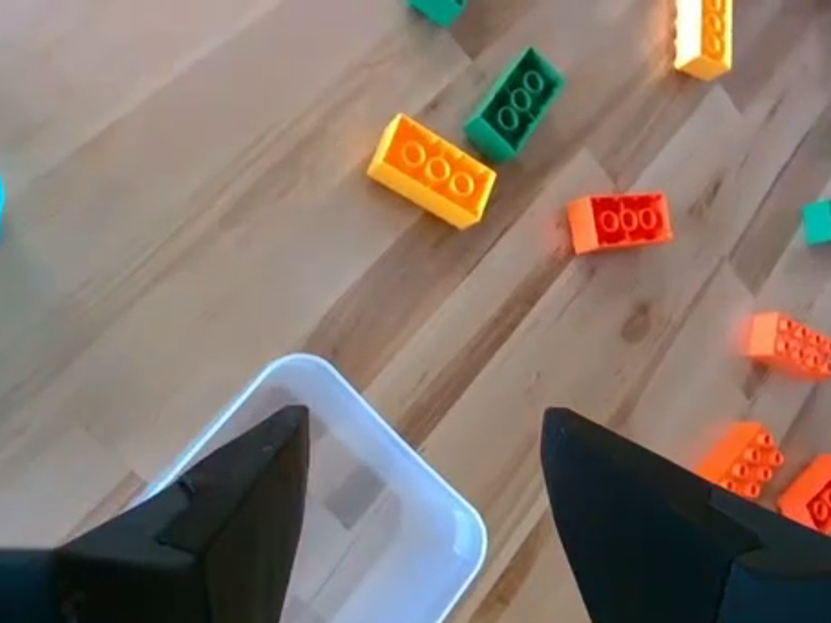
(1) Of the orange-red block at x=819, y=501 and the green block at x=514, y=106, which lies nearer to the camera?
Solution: green block
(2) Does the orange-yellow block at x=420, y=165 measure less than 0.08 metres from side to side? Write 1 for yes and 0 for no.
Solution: 1
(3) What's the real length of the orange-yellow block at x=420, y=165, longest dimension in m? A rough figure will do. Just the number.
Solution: 0.07
